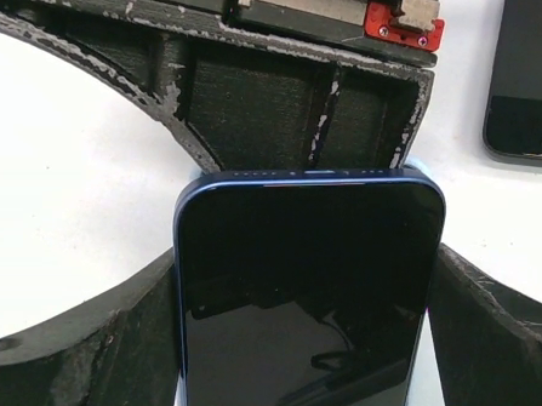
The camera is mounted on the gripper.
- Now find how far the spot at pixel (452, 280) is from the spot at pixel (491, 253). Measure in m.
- 0.108 metres.
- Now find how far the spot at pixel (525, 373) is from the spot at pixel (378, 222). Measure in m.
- 0.053 metres.
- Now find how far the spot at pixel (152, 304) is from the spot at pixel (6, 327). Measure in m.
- 0.271 metres.
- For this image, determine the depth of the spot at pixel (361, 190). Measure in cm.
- 11.7 centimetres.
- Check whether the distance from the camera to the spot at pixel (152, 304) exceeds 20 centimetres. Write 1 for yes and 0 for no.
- 0
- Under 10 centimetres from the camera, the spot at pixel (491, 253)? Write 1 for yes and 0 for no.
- 0
